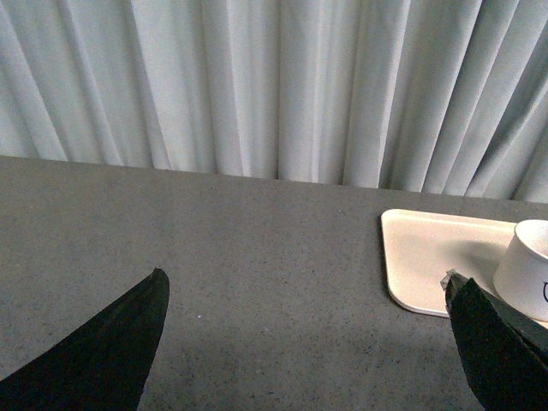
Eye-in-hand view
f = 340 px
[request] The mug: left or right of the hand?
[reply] right
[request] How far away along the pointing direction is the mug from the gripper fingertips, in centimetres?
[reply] approximately 20.8 centimetres
